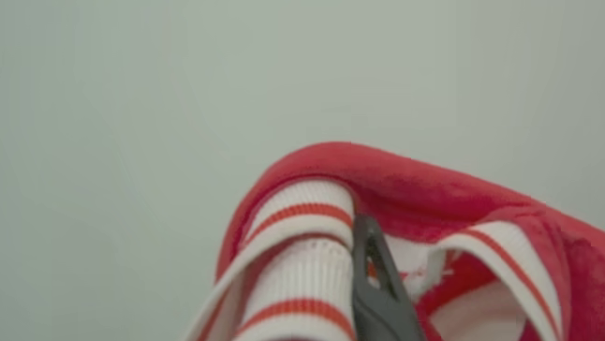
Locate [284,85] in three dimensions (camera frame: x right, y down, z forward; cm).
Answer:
(-2.7, -11.4, 63.3)

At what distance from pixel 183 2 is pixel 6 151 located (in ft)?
1.082

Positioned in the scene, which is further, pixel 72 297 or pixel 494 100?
pixel 72 297

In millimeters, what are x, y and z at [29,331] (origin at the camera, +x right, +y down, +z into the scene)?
(-422, 249, 719)

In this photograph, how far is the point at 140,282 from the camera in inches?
27.31

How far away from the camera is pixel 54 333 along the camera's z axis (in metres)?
0.717

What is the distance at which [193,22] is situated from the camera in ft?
2.073

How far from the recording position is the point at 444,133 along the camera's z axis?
0.622 meters

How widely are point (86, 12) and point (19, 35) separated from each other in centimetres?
9.9

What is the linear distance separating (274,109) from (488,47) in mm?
300

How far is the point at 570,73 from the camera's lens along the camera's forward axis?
0.592m

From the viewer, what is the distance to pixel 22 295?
71.1 centimetres

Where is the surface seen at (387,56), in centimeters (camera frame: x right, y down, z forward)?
(11.2, -15.2, 61.4)

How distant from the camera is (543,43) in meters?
0.590

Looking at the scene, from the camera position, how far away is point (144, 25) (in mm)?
638

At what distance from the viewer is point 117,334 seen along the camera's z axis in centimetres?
71.0

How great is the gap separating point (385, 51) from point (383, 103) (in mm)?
68

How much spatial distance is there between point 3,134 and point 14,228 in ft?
0.447

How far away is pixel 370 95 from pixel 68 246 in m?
0.490
